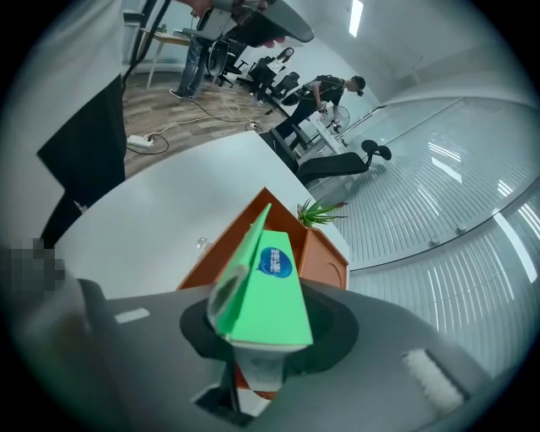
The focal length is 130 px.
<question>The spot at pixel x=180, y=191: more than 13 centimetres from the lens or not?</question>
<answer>yes</answer>
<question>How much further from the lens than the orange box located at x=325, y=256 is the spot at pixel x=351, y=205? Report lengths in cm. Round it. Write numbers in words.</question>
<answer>fifty centimetres</answer>
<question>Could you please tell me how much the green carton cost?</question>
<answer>I'm afraid the photo doesn't show what it cost, so I can't tell.</answer>
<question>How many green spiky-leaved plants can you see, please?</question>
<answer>I can see one spiky-leaved plant.</answer>
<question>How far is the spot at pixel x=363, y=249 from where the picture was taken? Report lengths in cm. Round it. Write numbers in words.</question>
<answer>forty-six centimetres</answer>
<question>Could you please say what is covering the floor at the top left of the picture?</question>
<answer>Wood-look flooring, with some cables on it.</answer>
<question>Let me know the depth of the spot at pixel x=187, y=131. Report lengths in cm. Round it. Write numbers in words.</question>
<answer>one hundred thirteen centimetres</answer>
